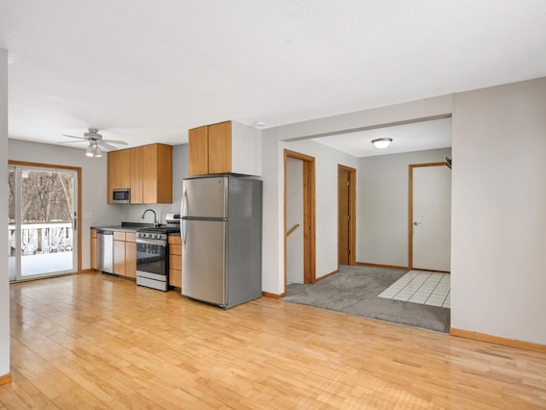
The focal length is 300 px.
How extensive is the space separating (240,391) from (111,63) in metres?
2.65

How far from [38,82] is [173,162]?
300 cm

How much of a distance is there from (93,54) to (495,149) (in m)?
3.52

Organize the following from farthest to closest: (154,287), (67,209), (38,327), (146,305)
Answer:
(67,209) → (154,287) → (146,305) → (38,327)

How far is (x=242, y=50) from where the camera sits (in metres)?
2.22

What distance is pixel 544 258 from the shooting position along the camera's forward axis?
259 cm

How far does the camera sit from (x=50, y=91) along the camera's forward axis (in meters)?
3.10

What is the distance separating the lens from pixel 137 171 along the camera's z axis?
589cm

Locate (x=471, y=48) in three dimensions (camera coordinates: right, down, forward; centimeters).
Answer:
(143, -112, 214)

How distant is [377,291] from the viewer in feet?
15.1

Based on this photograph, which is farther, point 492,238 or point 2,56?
point 492,238

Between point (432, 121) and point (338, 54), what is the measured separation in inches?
94.8

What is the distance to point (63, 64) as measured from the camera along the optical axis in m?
2.49

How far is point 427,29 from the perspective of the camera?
191cm

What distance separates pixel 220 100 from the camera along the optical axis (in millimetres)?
3276

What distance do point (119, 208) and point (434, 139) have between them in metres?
6.36

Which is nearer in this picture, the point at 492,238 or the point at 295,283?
the point at 492,238

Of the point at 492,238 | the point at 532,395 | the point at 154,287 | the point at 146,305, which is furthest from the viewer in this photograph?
the point at 154,287

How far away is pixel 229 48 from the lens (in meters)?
2.19

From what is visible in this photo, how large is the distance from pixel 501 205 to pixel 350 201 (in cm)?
395

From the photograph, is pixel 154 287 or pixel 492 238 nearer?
pixel 492 238

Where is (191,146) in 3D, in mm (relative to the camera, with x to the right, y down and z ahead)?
(-1188, -855, 4506)

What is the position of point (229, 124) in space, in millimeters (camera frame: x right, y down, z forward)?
(-576, -1066, 4056)
